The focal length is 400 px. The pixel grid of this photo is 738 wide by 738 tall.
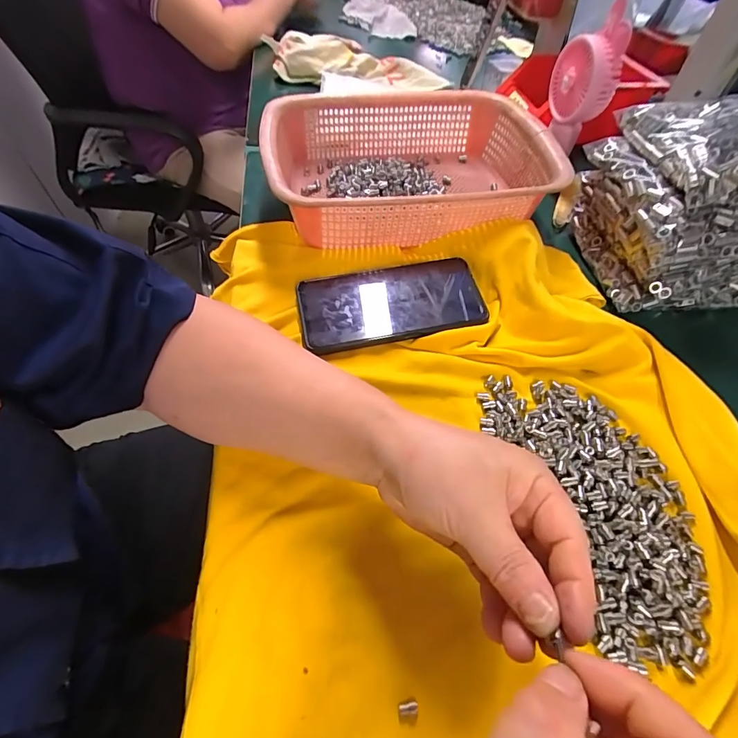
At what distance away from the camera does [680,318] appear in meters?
0.402

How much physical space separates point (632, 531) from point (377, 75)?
2.471 feet

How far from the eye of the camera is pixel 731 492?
0.867 ft

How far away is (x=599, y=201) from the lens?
38.9cm

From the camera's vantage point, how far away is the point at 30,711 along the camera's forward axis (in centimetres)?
18.5

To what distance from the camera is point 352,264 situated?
37.4cm

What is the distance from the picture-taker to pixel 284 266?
0.380 meters

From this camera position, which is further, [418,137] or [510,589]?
[418,137]

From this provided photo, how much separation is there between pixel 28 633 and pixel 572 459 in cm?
33.1

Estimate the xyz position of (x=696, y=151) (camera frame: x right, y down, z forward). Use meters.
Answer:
(0.252, -0.168, 0.304)

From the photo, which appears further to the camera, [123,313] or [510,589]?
[123,313]

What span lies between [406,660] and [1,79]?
1.369 m

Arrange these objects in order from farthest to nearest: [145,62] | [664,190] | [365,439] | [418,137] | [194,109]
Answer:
1. [194,109]
2. [145,62]
3. [418,137]
4. [664,190]
5. [365,439]

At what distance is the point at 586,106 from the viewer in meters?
0.415

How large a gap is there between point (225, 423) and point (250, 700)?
0.146m

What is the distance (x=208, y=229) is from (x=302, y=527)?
1.396m

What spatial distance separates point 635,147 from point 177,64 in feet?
2.852

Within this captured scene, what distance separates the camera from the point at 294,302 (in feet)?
1.188

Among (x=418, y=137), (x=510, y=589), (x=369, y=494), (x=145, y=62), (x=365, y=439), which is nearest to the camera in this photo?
(x=510, y=589)

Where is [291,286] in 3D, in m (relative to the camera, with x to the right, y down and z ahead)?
(-0.072, -0.077, 0.368)

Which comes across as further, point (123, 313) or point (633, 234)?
point (633, 234)

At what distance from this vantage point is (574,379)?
330 millimetres

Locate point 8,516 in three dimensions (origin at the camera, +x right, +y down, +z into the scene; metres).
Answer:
(-0.171, 0.070, 0.187)
